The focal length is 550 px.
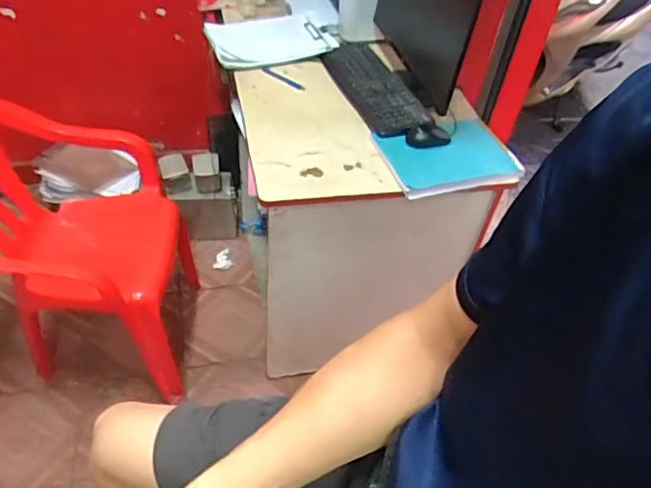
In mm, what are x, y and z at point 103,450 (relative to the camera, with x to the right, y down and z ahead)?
(-250, 233, 624)

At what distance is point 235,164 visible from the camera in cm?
194.5

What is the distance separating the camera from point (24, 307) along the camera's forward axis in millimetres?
1355

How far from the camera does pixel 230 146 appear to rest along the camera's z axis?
1.914 metres

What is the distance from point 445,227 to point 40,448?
3.993 feet

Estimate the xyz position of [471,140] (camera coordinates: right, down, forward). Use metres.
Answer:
(0.343, -0.243, 1.297)

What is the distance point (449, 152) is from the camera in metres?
1.261

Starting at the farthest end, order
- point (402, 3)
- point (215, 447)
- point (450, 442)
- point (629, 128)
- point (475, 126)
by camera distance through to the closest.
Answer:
point (402, 3), point (475, 126), point (215, 447), point (450, 442), point (629, 128)

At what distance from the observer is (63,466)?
145.1 centimetres

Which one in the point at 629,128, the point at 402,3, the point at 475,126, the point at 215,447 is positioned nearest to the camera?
the point at 629,128

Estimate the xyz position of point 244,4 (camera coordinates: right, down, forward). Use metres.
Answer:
(-0.235, -0.697, 1.612)

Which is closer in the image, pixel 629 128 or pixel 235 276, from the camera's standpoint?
pixel 629 128

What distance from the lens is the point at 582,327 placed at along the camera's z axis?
29.2 centimetres

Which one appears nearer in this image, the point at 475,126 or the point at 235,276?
the point at 475,126

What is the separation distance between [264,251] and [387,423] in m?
1.609

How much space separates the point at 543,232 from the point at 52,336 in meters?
1.688

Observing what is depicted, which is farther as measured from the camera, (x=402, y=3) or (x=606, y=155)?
(x=402, y=3)

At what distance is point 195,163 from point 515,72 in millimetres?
1101

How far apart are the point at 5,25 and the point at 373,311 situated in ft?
5.377

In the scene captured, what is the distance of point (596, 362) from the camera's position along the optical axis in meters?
0.281

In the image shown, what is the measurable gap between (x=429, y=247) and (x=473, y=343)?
1.029 metres

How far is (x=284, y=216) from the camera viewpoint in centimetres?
118.8

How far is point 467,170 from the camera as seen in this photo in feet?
4.002
